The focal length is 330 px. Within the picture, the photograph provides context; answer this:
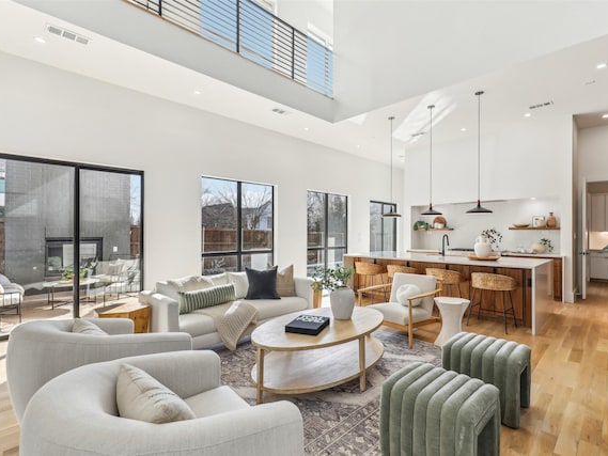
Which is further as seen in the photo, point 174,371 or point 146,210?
point 146,210

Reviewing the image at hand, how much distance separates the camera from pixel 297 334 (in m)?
2.84

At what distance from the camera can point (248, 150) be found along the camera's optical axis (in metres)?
6.34

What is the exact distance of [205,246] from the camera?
588 centimetres

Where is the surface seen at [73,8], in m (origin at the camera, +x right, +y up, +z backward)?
(-2.26, 2.16, -3.34)

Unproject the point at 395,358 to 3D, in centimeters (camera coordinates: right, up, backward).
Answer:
(97, -137, -346)

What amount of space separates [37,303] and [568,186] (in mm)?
8516

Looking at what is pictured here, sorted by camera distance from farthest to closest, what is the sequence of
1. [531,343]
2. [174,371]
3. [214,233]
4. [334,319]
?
[214,233]
[531,343]
[334,319]
[174,371]

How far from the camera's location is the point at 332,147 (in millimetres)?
7898

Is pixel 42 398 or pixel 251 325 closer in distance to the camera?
pixel 42 398

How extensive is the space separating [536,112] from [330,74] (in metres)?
3.75

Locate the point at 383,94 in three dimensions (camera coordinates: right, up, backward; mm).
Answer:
(1290, 2169, -5352)

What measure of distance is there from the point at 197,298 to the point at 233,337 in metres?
0.65

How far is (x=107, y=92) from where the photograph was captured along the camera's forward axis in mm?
4639

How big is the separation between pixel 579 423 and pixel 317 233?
5.90m

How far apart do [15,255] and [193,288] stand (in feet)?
7.22

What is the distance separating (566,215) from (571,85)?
2.50m

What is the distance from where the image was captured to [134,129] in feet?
16.2

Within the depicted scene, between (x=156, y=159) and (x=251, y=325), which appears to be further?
(x=156, y=159)

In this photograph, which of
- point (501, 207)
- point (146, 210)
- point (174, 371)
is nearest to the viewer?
point (174, 371)

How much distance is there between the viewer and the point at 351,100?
228 inches

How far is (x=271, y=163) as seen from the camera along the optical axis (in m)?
6.71

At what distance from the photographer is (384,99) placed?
5.34 metres
